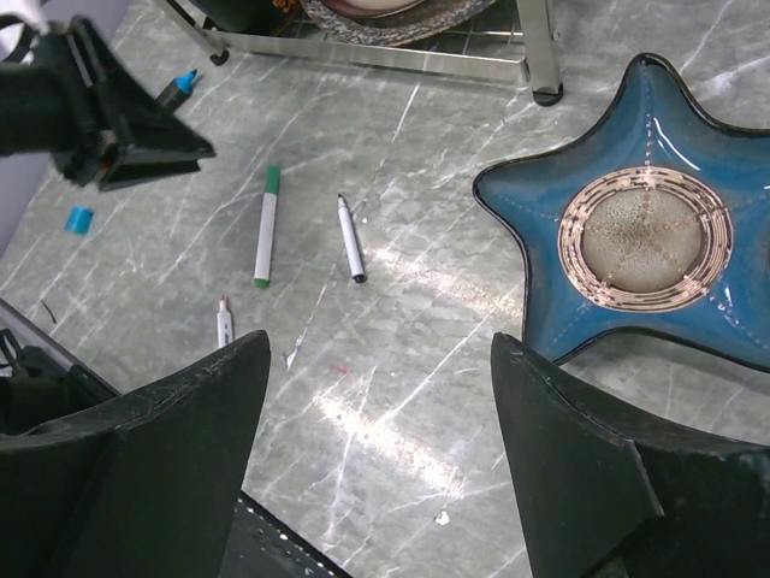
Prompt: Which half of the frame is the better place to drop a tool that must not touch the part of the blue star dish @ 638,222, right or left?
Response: left

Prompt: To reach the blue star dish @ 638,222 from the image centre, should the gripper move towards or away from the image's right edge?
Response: towards

